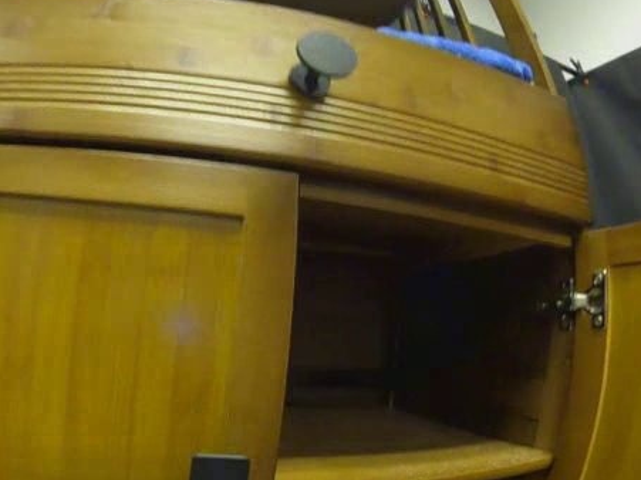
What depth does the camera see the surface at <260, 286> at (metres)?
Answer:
Roughly 0.250m.
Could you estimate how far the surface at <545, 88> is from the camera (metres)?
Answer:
0.397m.
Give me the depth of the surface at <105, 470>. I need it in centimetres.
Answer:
Maybe 19.8cm.
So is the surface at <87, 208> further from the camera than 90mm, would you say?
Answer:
Yes
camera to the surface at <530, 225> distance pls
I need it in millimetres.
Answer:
Estimated at 337mm.
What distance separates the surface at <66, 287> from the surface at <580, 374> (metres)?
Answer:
Around 0.376m, point to point.
